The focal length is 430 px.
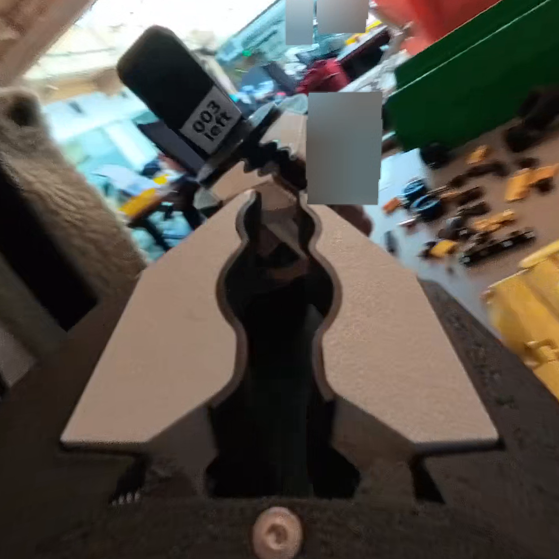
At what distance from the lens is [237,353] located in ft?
0.26

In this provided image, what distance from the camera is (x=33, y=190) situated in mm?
241

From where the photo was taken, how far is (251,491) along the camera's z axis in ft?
0.84

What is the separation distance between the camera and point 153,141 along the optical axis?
1.14m

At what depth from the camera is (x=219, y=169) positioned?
258 mm

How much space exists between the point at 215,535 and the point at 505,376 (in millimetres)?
53

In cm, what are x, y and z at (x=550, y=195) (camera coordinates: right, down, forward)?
(21.9, -6.9, 33.7)

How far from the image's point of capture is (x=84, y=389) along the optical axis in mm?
74

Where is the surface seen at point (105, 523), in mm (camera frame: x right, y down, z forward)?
(-21, 28, 54)

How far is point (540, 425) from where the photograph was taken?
2.66 inches

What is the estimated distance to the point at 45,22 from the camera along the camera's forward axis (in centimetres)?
467.5

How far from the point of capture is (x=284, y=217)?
0.18m

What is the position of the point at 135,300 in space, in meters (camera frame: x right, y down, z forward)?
(-0.030, 0.004, 0.091)
